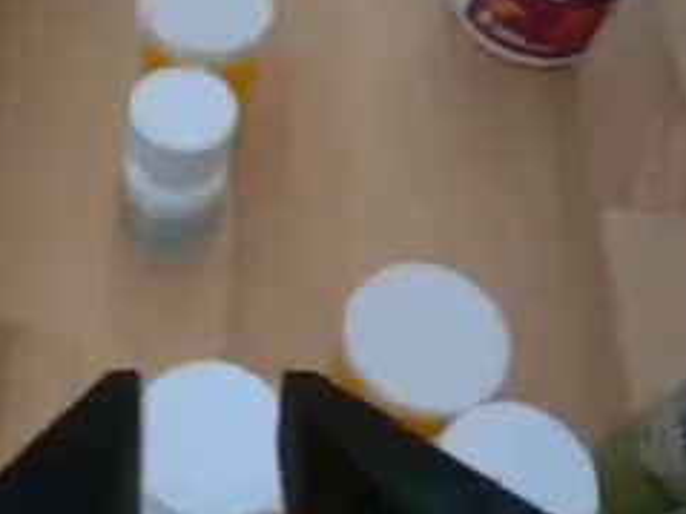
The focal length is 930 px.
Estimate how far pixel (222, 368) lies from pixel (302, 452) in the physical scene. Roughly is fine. 5 inches
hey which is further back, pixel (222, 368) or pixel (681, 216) pixel (681, 216)
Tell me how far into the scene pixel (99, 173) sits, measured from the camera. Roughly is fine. 14 inches
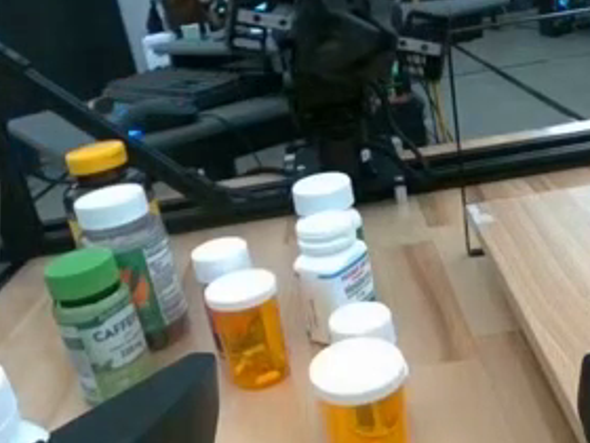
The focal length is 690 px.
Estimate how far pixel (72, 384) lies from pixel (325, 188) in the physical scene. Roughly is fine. 9 inches
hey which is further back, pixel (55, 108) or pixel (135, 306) pixel (55, 108)
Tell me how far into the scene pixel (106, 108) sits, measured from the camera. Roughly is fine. 47 inches
